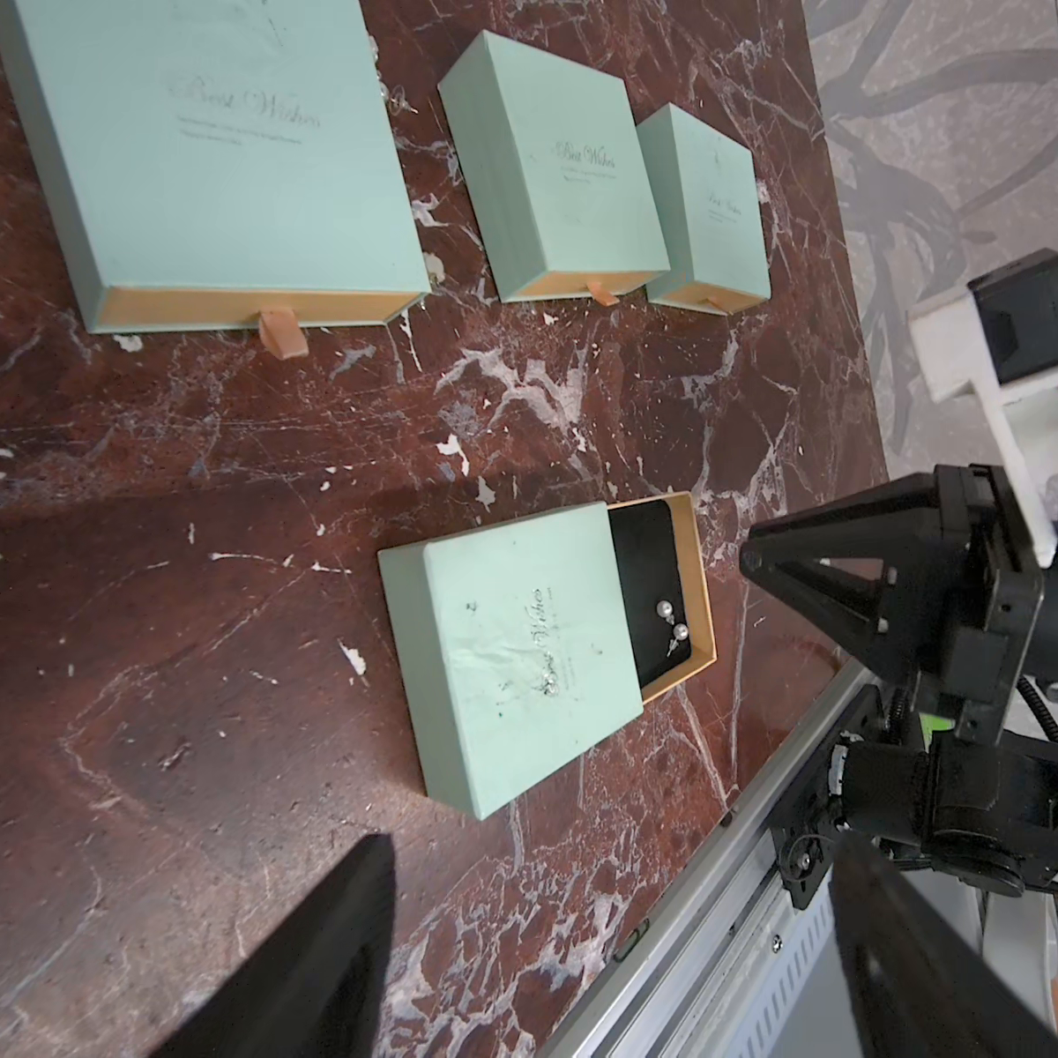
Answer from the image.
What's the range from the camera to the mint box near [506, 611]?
Roughly 217 mm.

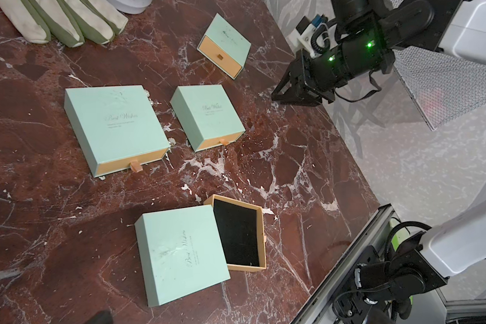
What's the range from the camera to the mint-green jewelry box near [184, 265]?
Roughly 285 mm.

